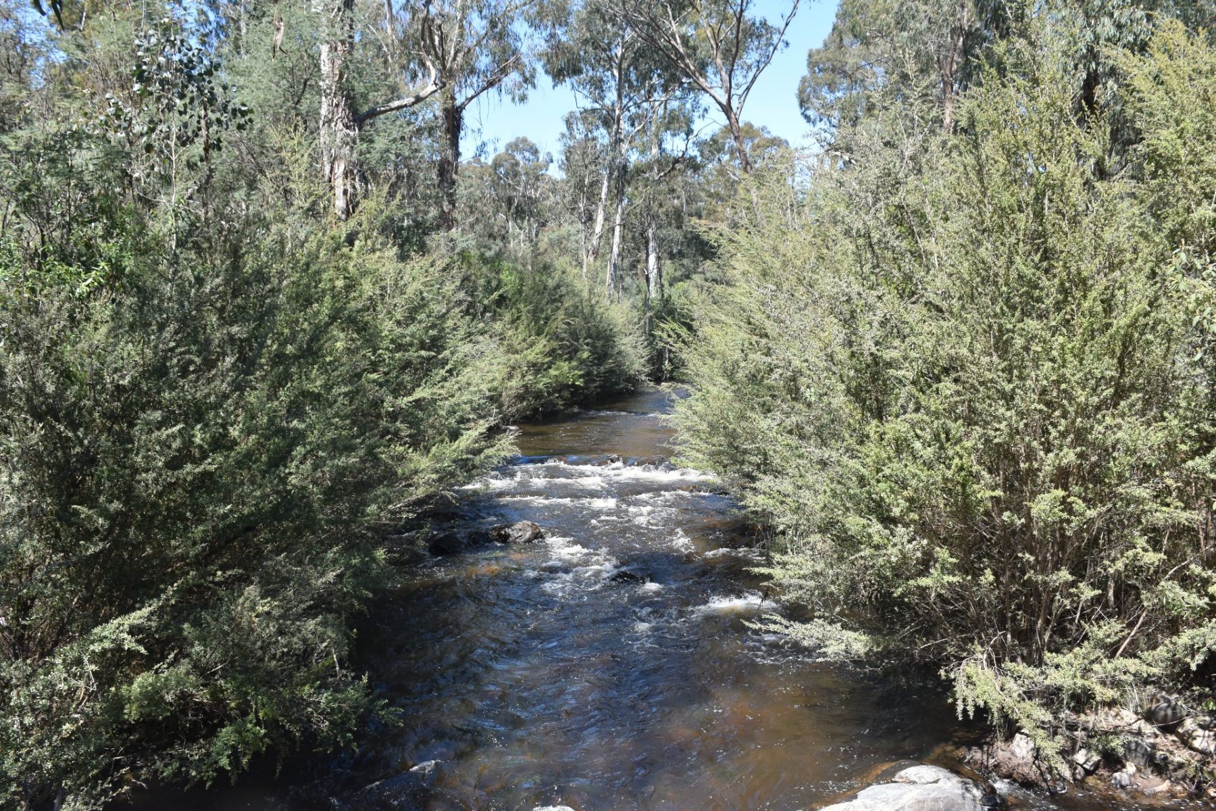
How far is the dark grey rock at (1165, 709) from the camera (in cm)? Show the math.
Opposite edges: (1149, 699), (1184, 719)
Physical size ~ 23.5 cm
Apparent size = sqrt((1184 - 1149)**2 + (719 - 699)**2) = 40 px
Focal length ~ 750 px
Distance from the camera = focal length * physical size / apparent size = 750 * 23.5 / 40 = 440.6 cm
